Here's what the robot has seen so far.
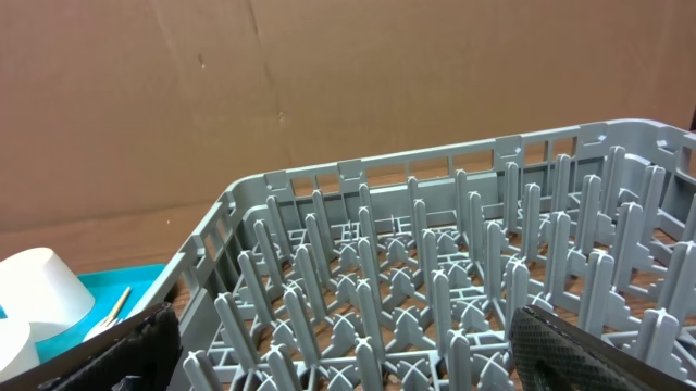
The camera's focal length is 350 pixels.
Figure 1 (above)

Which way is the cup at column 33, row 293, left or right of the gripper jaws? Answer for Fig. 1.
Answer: left
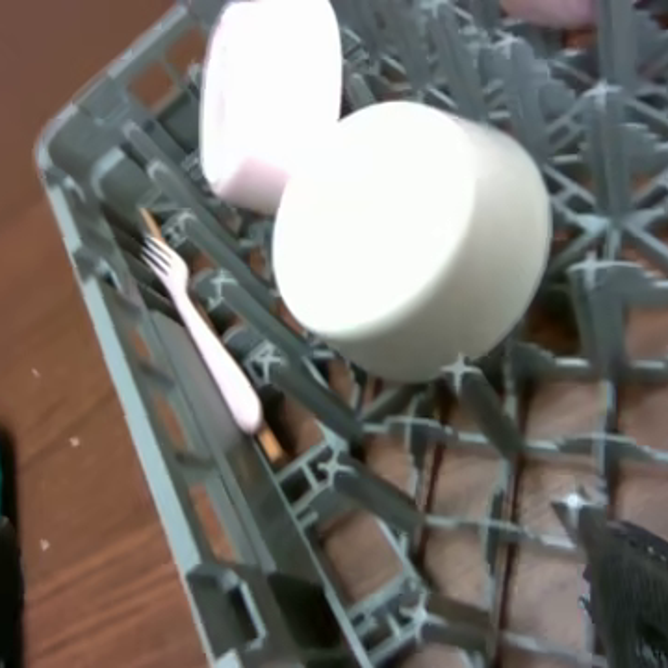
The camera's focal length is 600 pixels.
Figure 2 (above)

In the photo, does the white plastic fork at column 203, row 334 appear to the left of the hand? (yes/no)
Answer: yes
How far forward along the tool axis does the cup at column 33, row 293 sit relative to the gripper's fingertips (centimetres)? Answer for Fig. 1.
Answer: 22.0 cm
